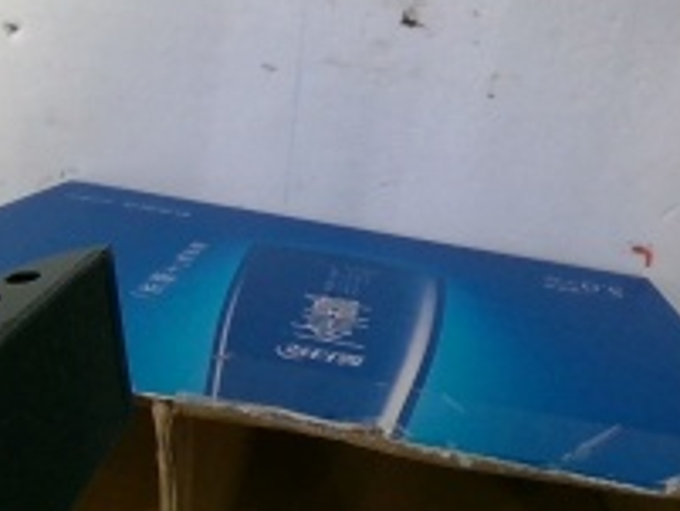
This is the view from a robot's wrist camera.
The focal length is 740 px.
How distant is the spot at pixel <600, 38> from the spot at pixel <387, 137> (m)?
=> Approximately 0.091m.
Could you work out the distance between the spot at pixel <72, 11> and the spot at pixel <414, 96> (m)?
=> About 0.136m, straight-line.
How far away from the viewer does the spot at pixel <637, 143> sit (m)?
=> It's roughly 0.287m from the lens.
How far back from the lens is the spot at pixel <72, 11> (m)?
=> Maybe 0.295m.
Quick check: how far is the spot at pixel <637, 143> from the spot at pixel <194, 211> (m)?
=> About 0.178m apart.
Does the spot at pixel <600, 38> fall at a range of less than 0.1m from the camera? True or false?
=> False.
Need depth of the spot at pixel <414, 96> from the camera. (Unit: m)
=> 0.290m or so.
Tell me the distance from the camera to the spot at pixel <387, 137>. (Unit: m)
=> Looks like 0.296m.
